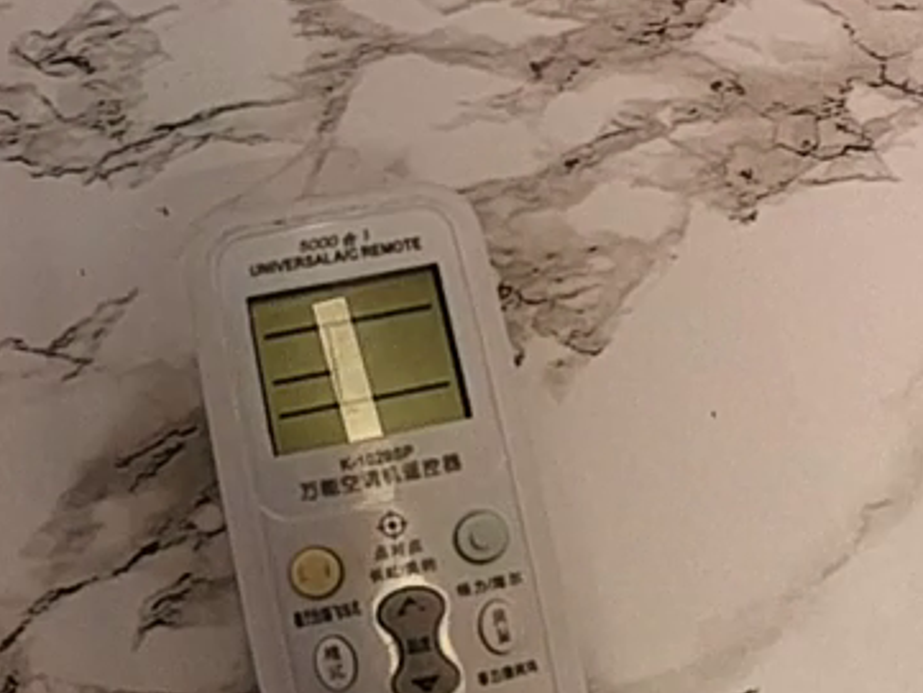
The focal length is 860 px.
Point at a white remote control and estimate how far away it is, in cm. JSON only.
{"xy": [418, 666], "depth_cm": 12.0}
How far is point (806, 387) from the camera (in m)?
0.158
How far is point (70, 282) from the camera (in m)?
0.156
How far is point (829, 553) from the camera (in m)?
0.150
